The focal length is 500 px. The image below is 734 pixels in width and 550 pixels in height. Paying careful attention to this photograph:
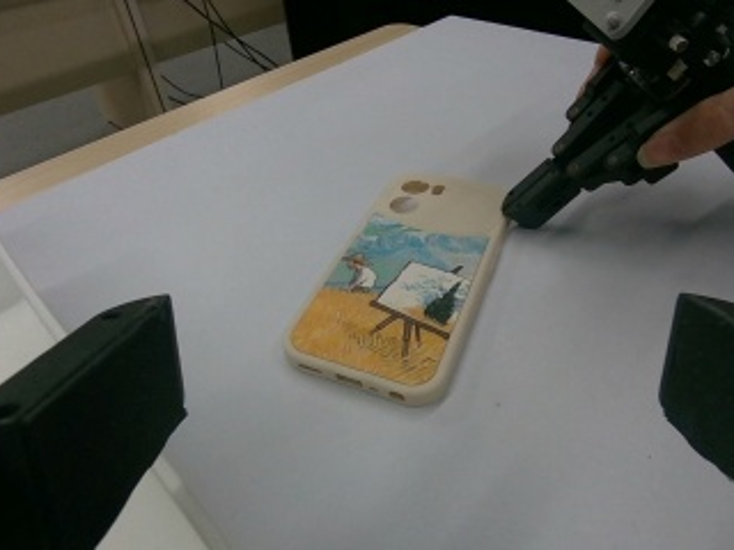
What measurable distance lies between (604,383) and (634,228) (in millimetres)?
127

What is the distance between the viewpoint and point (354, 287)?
0.864 ft

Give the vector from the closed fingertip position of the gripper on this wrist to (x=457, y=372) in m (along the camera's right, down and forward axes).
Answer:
(0.030, 0.038, 0.120)

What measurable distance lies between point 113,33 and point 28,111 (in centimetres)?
98.0

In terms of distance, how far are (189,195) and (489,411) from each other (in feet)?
0.851

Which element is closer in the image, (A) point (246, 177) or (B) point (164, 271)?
(B) point (164, 271)

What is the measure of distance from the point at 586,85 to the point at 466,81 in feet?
0.727

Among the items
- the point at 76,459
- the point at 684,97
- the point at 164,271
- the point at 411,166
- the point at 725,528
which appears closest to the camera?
the point at 76,459

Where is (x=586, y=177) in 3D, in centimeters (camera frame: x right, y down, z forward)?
(11.8, -5.3, 26.5)

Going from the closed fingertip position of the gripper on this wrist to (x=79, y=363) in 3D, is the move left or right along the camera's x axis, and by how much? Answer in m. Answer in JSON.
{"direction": "left", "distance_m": 0.050}

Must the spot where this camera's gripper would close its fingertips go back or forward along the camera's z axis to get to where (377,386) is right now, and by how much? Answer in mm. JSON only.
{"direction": "forward", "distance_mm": 108}

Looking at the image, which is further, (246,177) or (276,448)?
(246,177)

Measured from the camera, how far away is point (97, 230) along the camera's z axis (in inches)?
13.26

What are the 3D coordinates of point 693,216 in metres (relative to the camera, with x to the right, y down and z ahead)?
(0.208, -0.037, 0.308)

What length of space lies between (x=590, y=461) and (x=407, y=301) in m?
0.109

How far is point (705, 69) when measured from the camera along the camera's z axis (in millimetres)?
218

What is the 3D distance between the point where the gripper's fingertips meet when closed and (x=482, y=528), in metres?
0.114

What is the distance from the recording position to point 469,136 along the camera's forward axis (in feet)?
1.320

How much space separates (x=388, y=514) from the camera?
0.615ft

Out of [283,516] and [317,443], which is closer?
[283,516]

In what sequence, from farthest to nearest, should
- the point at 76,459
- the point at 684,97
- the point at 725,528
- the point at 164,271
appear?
the point at 164,271 > the point at 684,97 > the point at 725,528 > the point at 76,459

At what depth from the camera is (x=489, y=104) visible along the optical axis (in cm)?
44.2

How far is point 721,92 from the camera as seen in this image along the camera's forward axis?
218mm

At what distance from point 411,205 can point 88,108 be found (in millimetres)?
2275

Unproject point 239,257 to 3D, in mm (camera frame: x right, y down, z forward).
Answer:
(-78, -10, 306)

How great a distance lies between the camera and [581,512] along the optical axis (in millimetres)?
183

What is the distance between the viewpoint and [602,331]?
0.807ft
